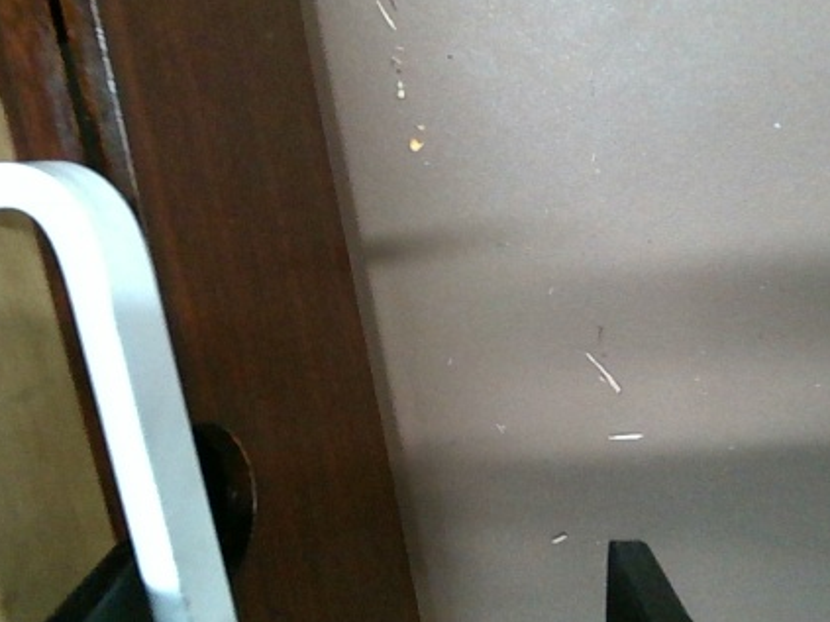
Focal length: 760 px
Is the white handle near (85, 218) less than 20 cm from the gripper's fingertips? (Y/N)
Y

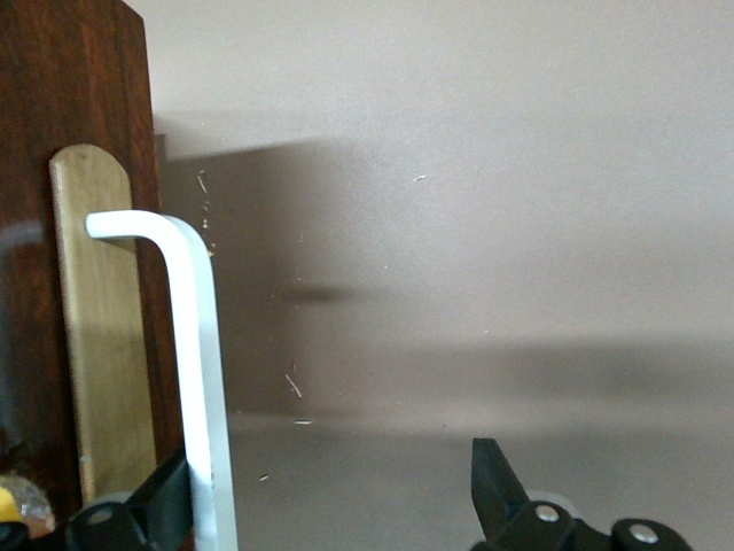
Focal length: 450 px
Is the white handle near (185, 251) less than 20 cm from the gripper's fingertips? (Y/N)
Y

